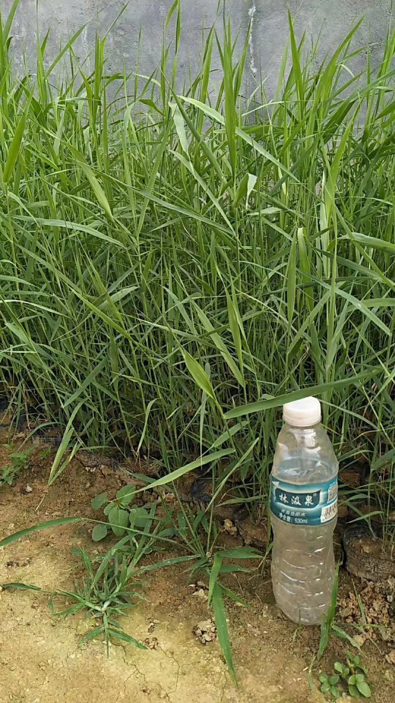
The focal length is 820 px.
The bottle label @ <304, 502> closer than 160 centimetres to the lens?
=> Yes.
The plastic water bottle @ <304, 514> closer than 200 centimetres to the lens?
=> Yes.
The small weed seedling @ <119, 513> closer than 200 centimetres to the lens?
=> Yes.
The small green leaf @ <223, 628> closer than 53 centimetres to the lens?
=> No.
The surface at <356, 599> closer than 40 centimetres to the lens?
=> No.
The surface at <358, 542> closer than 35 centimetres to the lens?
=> No.
